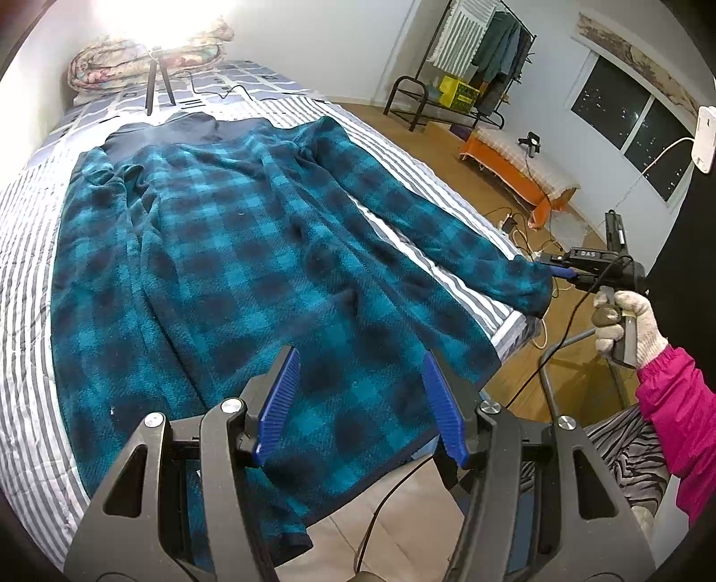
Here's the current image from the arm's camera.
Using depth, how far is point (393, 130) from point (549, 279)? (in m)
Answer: approximately 1.782 meters
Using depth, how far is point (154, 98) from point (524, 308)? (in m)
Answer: approximately 1.127 meters
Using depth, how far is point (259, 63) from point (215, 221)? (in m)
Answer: approximately 1.772 meters
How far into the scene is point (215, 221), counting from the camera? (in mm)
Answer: approximately 293 millimeters
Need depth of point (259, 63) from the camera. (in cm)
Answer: approximately 130.8 centimeters
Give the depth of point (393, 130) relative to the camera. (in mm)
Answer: approximately 1767 millimeters
